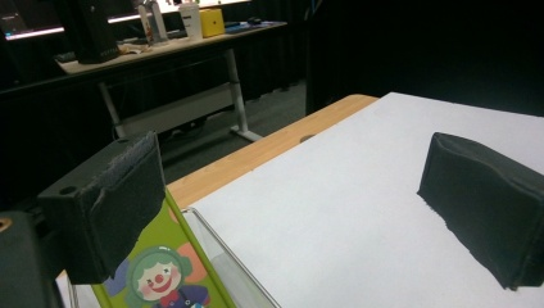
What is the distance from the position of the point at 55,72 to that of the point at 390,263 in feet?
4.91

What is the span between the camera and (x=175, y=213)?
22.7 centimetres

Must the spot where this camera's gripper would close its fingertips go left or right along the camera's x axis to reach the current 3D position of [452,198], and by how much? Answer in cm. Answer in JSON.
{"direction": "right", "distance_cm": 4.2}

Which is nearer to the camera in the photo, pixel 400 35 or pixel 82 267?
pixel 82 267

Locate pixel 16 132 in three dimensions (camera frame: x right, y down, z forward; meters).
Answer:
(-1.196, -0.100, 1.291)

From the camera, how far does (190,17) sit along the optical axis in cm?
117.7

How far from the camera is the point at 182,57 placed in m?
1.02

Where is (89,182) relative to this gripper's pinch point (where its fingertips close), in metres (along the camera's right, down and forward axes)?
(-0.051, 0.004, -0.050)

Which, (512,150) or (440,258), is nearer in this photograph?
(440,258)

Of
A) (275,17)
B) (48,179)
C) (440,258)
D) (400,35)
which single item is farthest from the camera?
(275,17)

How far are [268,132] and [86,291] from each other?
1.71 metres

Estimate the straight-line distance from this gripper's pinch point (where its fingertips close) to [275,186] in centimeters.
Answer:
26.8

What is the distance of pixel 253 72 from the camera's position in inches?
95.16

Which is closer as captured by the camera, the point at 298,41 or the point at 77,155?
the point at 77,155

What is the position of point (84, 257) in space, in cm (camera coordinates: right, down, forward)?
(-4.2, 2.3, 6.2)

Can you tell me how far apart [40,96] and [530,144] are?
43.20 inches

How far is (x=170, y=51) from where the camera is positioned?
1.01 meters

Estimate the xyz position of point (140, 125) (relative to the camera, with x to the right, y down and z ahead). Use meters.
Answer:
(-0.739, -0.164, 1.560)

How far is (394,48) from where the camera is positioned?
106.8 centimetres

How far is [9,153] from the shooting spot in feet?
4.33

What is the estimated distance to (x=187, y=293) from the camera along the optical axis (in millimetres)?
204

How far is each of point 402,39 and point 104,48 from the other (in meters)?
1.08

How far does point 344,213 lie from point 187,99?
1561 millimetres

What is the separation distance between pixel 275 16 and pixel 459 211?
253.6 centimetres

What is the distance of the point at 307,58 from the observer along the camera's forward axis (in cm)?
145.7

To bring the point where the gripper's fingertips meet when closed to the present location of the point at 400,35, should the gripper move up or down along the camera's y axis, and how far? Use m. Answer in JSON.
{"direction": "up", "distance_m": 0.444}

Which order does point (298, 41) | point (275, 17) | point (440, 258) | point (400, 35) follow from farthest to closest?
point (298, 41)
point (275, 17)
point (400, 35)
point (440, 258)
